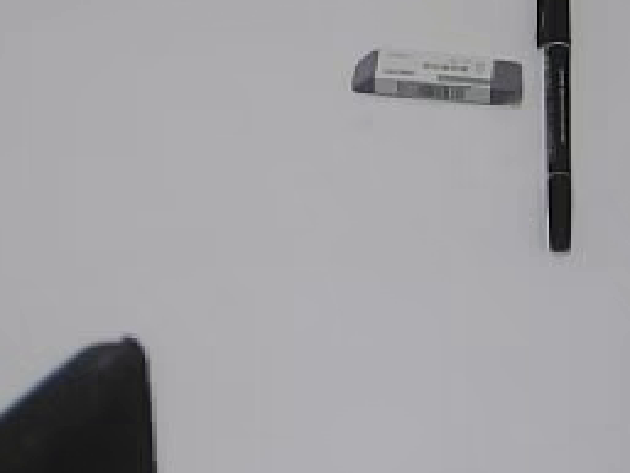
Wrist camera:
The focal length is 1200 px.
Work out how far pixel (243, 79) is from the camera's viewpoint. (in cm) Close to 47.2 cm.
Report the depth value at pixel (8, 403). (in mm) Pixel (8, 403) sits about 401 mm away.
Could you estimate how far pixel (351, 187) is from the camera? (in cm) It's about 43.8 cm away.
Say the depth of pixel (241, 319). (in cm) 41.1 cm from the camera.
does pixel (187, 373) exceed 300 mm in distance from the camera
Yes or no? yes
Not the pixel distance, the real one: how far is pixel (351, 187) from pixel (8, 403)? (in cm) Just about 13.3 cm.
